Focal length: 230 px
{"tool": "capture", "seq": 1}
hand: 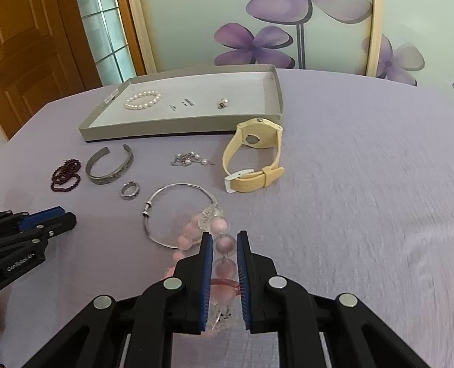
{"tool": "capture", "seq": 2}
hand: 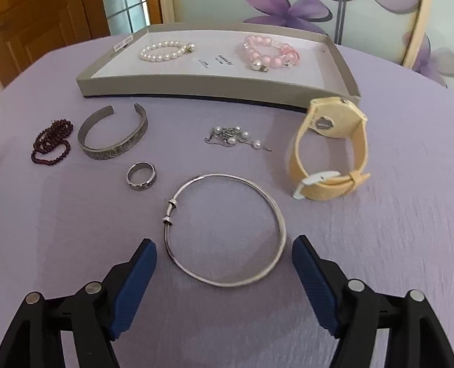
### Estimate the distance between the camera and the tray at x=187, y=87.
around 7.5 in

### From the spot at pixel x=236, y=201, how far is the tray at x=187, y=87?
around 4.6 in

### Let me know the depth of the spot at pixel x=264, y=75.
around 9.0 in

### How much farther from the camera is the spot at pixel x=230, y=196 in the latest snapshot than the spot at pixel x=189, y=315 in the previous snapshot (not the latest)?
3.1 in

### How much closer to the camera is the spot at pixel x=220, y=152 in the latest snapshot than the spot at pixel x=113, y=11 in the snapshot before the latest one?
62.4 in

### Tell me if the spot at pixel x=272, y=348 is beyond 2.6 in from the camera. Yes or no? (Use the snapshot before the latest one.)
yes

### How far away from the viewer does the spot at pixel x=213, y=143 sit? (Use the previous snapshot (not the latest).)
around 10.5 in

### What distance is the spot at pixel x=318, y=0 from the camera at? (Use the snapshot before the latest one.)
around 20.2 in

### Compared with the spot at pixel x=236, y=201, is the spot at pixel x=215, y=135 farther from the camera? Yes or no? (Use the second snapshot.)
yes

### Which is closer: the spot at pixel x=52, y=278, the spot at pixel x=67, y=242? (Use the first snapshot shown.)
the spot at pixel x=52, y=278

